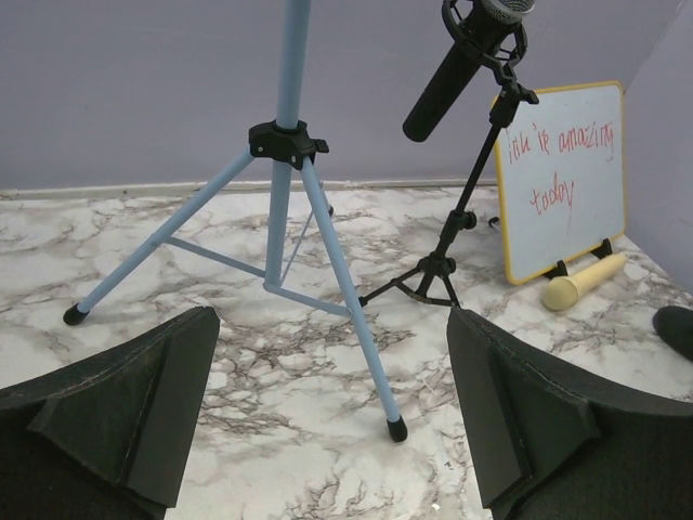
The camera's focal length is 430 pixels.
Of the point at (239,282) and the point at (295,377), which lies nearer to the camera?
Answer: I'd say the point at (295,377).
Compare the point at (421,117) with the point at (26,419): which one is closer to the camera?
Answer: It's the point at (26,419).
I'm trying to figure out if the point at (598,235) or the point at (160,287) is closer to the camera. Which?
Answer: The point at (160,287) is closer to the camera.
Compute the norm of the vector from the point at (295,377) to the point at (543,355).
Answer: About 41.8 centimeters.
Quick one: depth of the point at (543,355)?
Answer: About 9.9 centimeters.
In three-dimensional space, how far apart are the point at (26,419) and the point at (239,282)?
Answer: That's roughly 52.1 centimeters.
